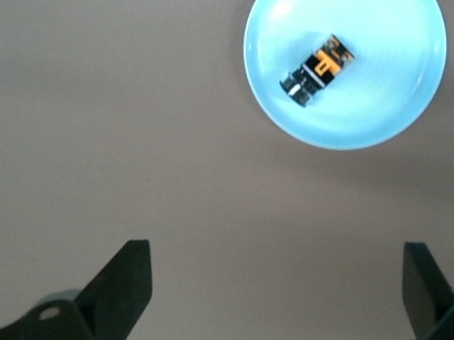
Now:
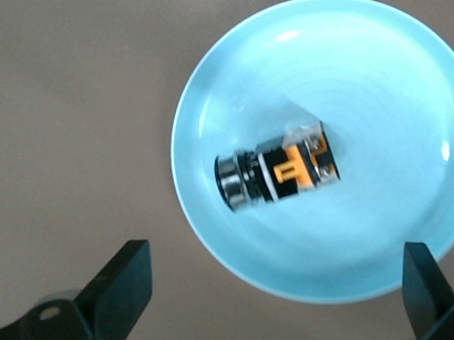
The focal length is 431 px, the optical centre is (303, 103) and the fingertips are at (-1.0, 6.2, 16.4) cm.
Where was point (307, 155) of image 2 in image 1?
[329, 52]
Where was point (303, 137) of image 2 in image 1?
[323, 43]
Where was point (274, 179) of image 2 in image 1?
[317, 75]
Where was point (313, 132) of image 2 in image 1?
[328, 39]
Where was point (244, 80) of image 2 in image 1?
[276, 31]
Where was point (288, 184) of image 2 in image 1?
[326, 74]
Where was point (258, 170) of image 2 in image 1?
[306, 73]
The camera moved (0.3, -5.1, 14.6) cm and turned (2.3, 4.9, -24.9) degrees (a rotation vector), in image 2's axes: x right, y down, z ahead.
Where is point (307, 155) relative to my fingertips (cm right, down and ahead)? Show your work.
Same point in image 1: (329, 52)
Lens distortion: small
With the camera's turn undone = (329, 52) rotated by (-2.3, -4.9, 24.9) degrees = (308, 77)
Parallax in y = 77 - 155 = -78 px
Pixels from centre = 77 - 103 = -26 px
Depth = (focal length * move down - pixels from centre * move ahead) / parallax = (431 * (-5.1) - (-26) * 14.6) / (-78) = (-2198.1 - (-379.6)) / (-78) = -1818.5 / (-78) = 23.3 cm
Right of the camera = (x - centre x) * depth / focal length = (307 - 303) * 23.3 / 431 = 0.2 cm
Down from the camera = (y - centre y) * depth / focal length = (155 - 103) * 23.3 / 431 = 2.8 cm
From the fingertips = (right, down, depth) - fingertips = (0.2, 2.8, 23.3) - (-1.0, 6.2, 16.4) = (1.2, -3.4, 6.9) cm
Would the fingertips close on that exact spot? no
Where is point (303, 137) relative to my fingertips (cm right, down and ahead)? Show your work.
Same point in image 1: (323, 43)
Lens distortion: small
With the camera's turn undone = (323, 43) rotated by (-2.3, -4.9, 24.9) degrees = (307, 66)
Parallax in y = 66 - 137 = -71 px
Pixels from centre = 66 - 103 = -37 px
Depth = (focal length * move down - pixels from centre * move ahead) / parallax = (431 * (-5.1) - (-37) * 14.6) / (-71) = (-2198.1 - (-540.2)) / (-71) = -1657.9 / (-71) = 23.4 cm
Right of the camera = (x - centre x) * depth / focal length = (303 - 303) * 23.4 / 431 = 0.0 cm
Down from the camera = (y - centre y) * depth / focal length = (137 - 103) * 23.4 / 431 = 1.8 cm
From the fingertips = (right, down, depth) - fingertips = (0.0, 1.8, 23.4) - (-1.0, 6.2, 16.4) = (1.0, -4.4, 7.0) cm
Would the fingertips close on that exact spot? no
